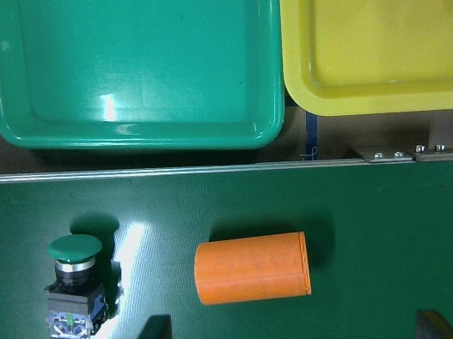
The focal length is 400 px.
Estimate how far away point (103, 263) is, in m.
0.321
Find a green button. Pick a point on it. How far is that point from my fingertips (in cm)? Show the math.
Where the fingertips would meet: pixel (291, 322), depth: about 16.0 cm
Green button: pixel (73, 248), depth: about 30.5 cm
Ahead = object depth - fingertip depth = 30.5 - 16.0 = 14.5 cm
Right of the fingertips: about -15.5 cm
Down from the fingertips: about -0.5 cm
Straight-line distance = sqrt(ahead^2 + right^2 + down^2) = sqrt(14.5^2 + (-15.5)^2 + (-0.5)^2) = 21.2 cm
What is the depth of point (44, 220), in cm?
31.5
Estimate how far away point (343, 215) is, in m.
0.304
